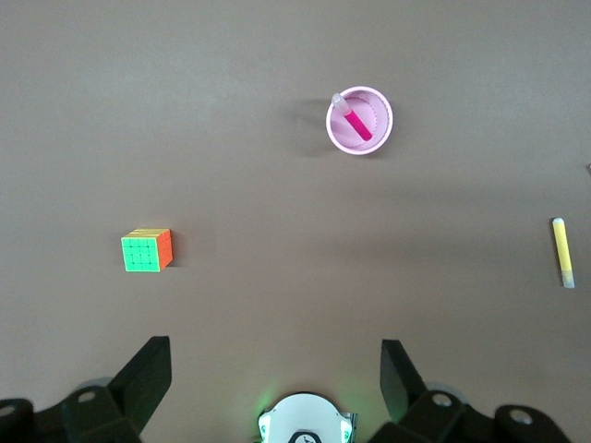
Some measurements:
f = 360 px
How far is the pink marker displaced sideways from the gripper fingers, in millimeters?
Right 63 mm
